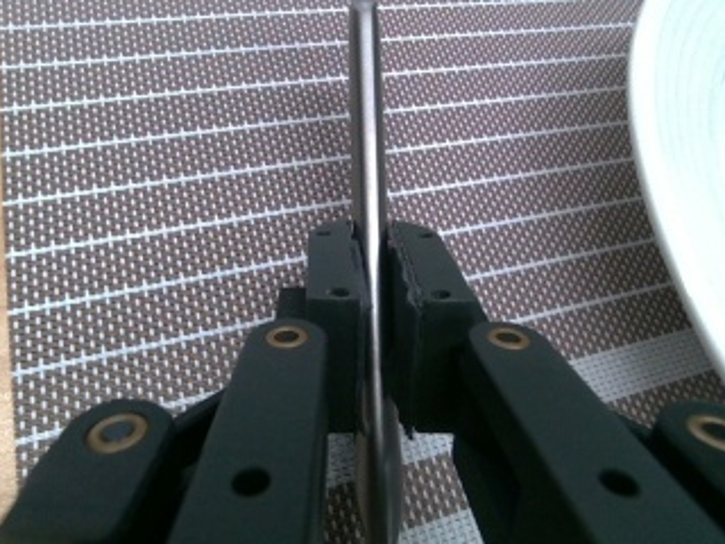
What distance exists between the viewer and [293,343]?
0.236ft

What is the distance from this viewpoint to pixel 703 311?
8.7cm

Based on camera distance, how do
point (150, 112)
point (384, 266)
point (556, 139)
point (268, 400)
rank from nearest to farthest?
point (268, 400) → point (384, 266) → point (150, 112) → point (556, 139)

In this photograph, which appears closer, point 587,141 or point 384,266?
point 384,266

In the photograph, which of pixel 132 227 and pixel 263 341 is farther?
pixel 132 227

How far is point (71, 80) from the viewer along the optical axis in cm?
11.9

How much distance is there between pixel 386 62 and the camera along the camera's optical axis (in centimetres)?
14.2

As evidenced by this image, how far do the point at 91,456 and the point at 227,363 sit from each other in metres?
0.048

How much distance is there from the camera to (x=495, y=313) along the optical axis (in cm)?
11.9

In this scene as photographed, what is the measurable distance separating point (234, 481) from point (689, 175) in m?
0.107

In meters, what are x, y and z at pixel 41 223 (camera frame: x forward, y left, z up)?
(0.104, 0.070, 0.011)

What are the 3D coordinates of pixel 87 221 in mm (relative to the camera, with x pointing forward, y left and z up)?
(106, 61, 11)

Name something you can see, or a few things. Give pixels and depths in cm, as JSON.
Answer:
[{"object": "striped placemat", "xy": [175, 205], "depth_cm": 11.2}]

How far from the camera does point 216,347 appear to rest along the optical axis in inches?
4.03

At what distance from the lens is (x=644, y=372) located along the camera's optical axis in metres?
0.122

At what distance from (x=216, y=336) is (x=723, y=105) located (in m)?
0.143

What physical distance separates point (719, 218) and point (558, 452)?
0.266 ft

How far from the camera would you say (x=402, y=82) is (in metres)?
0.140
